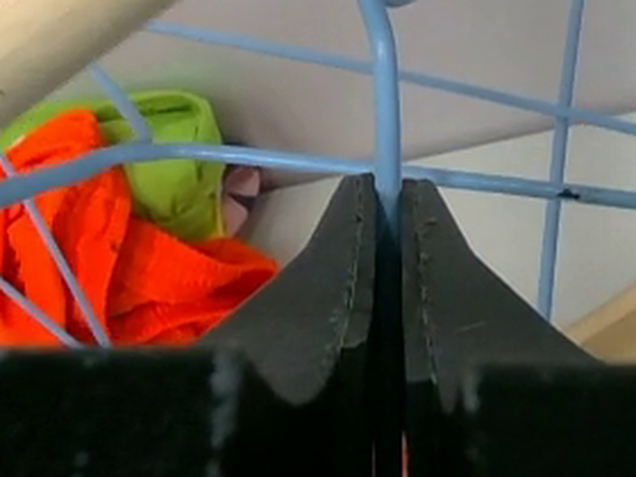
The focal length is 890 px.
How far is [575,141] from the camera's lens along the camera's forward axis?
2.527 feet

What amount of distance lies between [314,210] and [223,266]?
0.15m

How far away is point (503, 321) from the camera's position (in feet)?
0.32

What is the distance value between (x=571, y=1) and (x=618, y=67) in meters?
0.09

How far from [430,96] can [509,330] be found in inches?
24.65

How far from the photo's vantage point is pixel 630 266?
687 millimetres

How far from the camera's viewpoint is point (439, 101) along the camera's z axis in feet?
2.33

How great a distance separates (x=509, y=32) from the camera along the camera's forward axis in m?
0.63

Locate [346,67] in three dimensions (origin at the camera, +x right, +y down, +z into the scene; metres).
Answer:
(0.019, -0.130, 0.660)

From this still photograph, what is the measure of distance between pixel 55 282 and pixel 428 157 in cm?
33.1

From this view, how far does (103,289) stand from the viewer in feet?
2.31

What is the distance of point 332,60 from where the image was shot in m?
0.65

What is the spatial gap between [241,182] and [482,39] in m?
0.30

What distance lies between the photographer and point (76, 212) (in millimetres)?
700

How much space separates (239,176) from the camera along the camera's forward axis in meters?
0.84

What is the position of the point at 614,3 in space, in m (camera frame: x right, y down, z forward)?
(0.210, -0.166, 0.594)

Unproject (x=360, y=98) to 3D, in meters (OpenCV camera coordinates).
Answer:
(0.031, -0.114, 0.711)

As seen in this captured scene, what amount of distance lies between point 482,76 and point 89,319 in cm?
36.0
